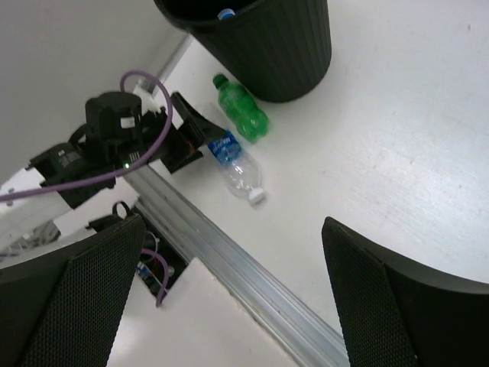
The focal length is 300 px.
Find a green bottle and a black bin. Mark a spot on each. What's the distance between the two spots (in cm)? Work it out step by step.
Green bottle: pixel (237, 102), depth ≈ 56.5 cm
Black bin: pixel (273, 45), depth ≈ 40.7 cm
Offset across the image ≈ 6.4 cm
Depth offset = 56.5 - 40.7 = 15.8 cm
Straight-line distance = sqrt(offset across the image^2 + depth offset^2) = sqrt(6.4^2 + 15.8^2) = 17.0 cm
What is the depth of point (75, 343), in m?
0.091
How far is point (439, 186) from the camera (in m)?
0.457
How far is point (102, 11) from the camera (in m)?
0.606
